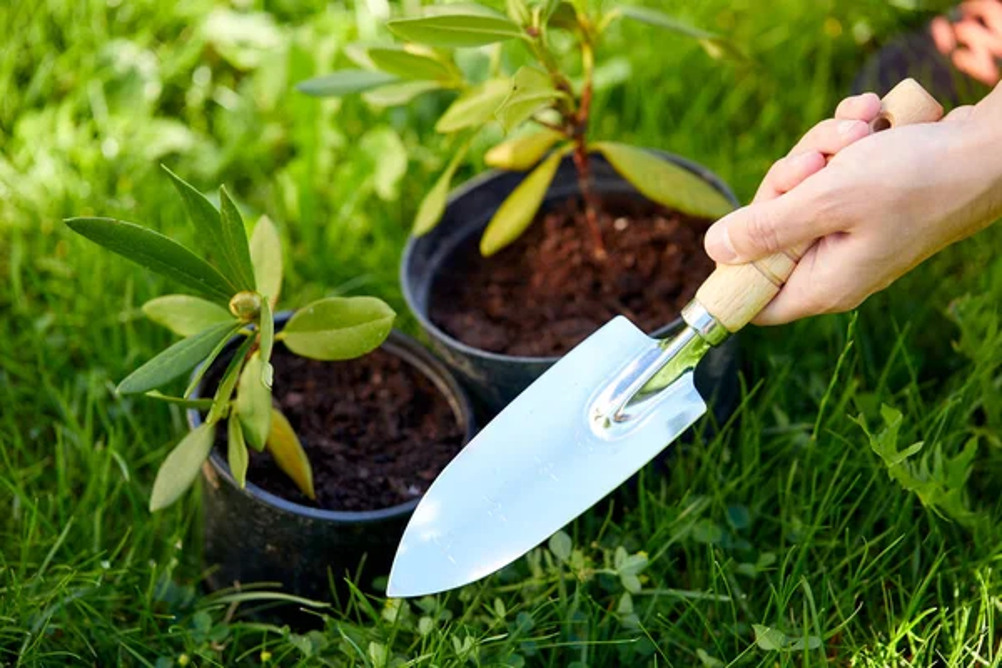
Q1. How long is the garden trowel, as best you can tell? A rough figure will do. Reply in plain English.
A1. I'd put the garden trowel at 0.31 m.

Q2. How long is the pot rim at (x=523, y=358), as best you can tell? A rough figure will do. Reply in plain English.
A2. I'd put the pot rim at (x=523, y=358) at 0.16 m.

Q3. Could you tell me how far apart the pot rim at (x=523, y=358) and the garden trowel at (x=588, y=420) really are? A rough figure will do. Reply in plain English.
A3. I get 0.05 m.

Q4. From where this photo was taken, how far away is the young plant in pot at (x=284, y=406)? A rough figure will do. Reply in plain English.
A4. 0.81 m or so.

Q5. Range to the garden trowel? A rough figure will do. Reply in plain English.
A5. That's 0.75 m.

Q6. In the real world, how wide is the black plastic plant pot at (x=511, y=368)? A rough figure will do. Reply in plain English.
A6. roughly 0.17 m

Q7. The small plant sprout at (x=224, y=321) width? A rough figure will do. Reply in plain English.
A7. About 0.15 m, judging by the image.

